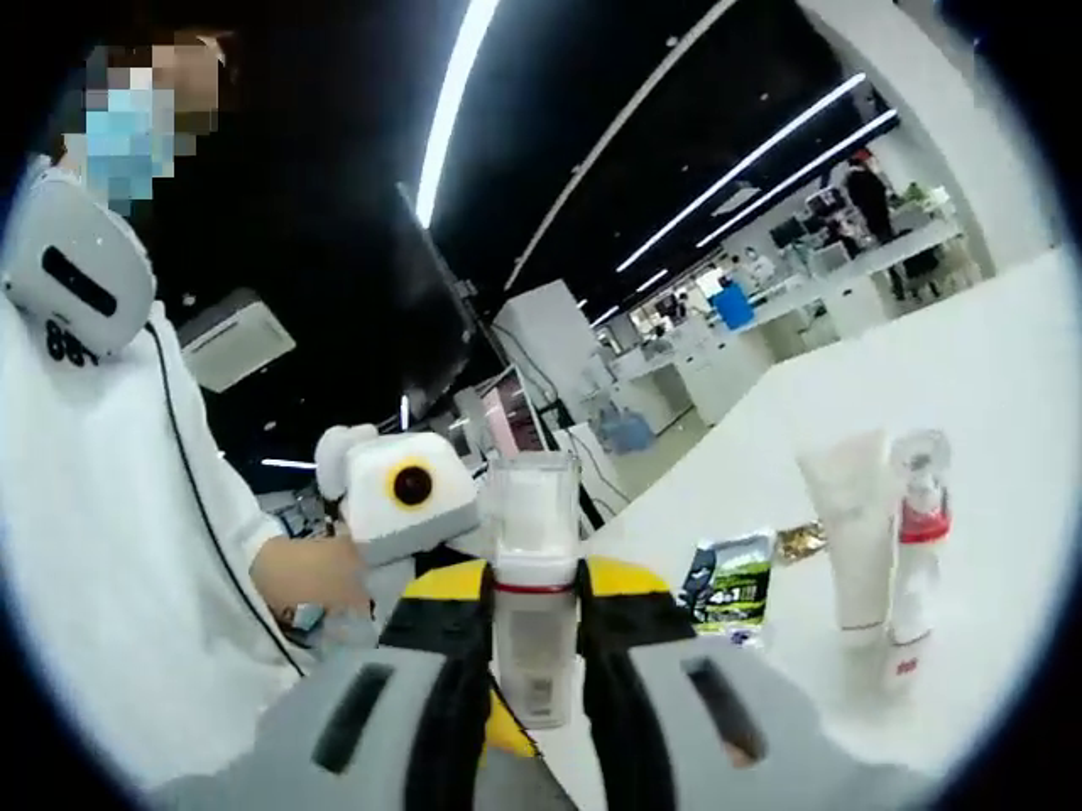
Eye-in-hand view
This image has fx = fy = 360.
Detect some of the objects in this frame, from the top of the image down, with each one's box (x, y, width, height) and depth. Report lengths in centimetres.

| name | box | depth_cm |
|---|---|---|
| blue box | [710, 282, 44, 47] | 253.6 |
| white cabinet | [676, 331, 97, 95] | 264.8 |
| white squeeze tube | [489, 453, 91, 275] | 11.2 |
| gold foil packet | [776, 522, 51, 41] | 29.9 |
| black green snack packet | [676, 531, 100, 113] | 31.1 |

